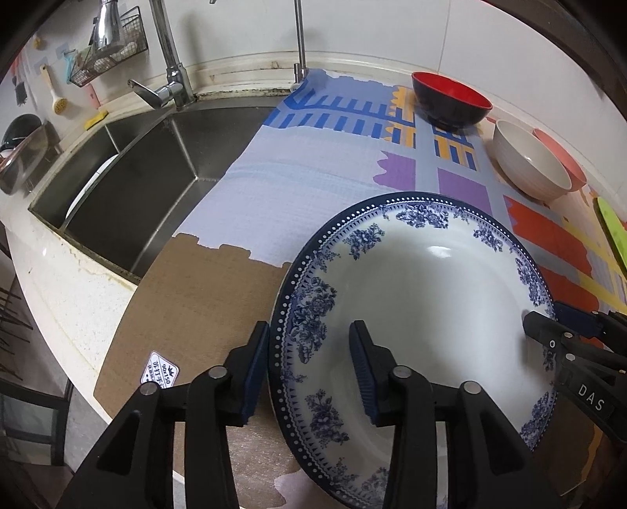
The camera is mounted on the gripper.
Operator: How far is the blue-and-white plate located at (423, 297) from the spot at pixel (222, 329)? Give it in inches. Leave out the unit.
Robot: 4.8
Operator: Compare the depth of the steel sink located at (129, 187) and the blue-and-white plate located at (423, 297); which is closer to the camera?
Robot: blue-and-white plate
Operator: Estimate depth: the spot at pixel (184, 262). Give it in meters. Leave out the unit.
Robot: 0.161
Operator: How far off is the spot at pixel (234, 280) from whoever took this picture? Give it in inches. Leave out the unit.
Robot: 6.0
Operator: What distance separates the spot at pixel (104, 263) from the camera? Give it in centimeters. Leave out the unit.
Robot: 17.0
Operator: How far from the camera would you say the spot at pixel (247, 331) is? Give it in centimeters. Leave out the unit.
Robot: 13.5
